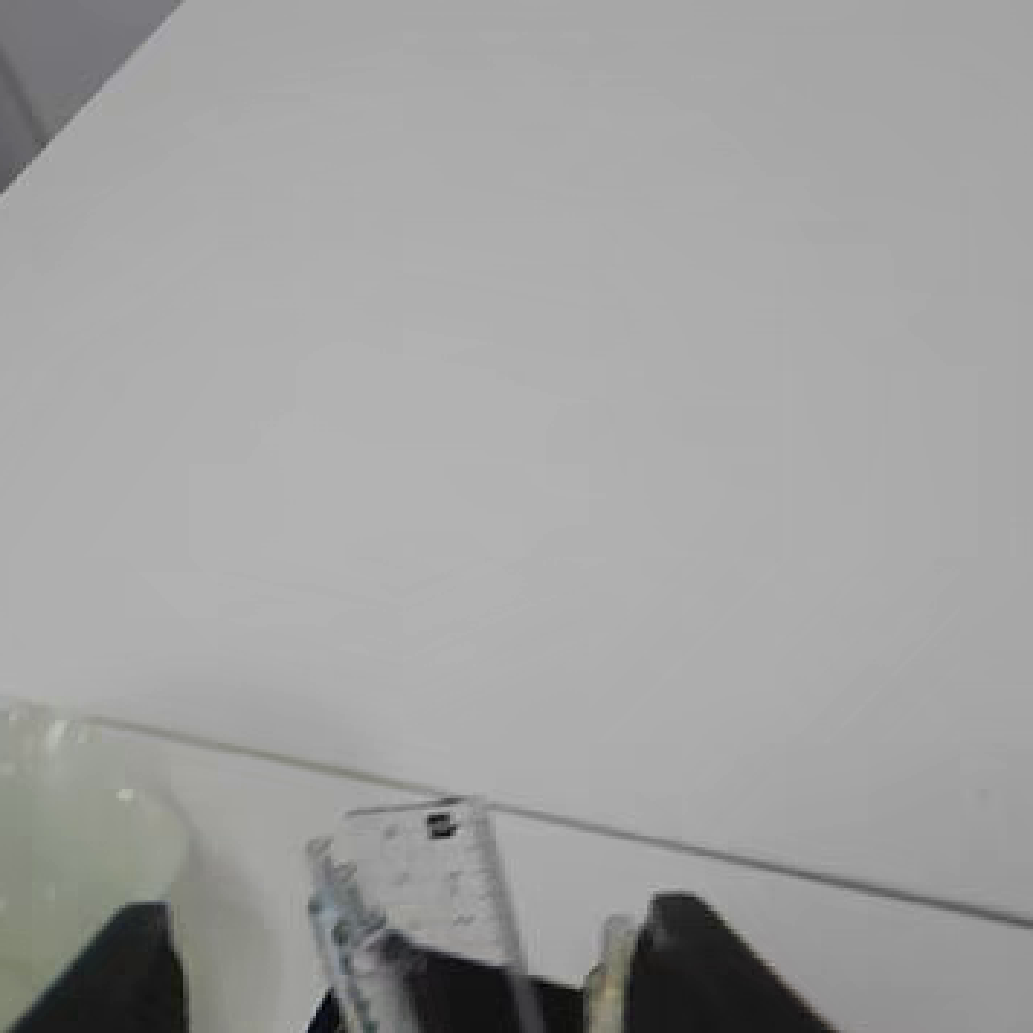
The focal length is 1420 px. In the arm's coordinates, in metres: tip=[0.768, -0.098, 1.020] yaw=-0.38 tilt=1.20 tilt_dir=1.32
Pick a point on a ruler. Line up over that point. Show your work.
Ruler: pixel (462, 889)
Where the gripper would land: below the image
Offset right in the image ≈ -0.025 m
Offset up in the image ≈ 0.088 m
Image right, in the arm's axes = (cos(yaw), sin(yaw)) = (cos(-0.38), sin(-0.38)) = (0.929, -0.371)
Image up, in the arm's axes = (-sin(yaw), cos(yaw)) = (0.371, 0.929)
Move = offset right * image right + offset up * image up = -0.025 * (0.929, -0.371) + 0.088 * (0.371, 0.929) = (0.009, 0.091) m
New position = tip + move = (0.768, -0.098) + (0.009, 0.091) = (0.777, -0.007) m
Distance to move = sqrt(0.009^2 + 0.091^2) = 0.091 m
Lined up before the move (within 0.02 m)? 0.091 >= 0.02, so no
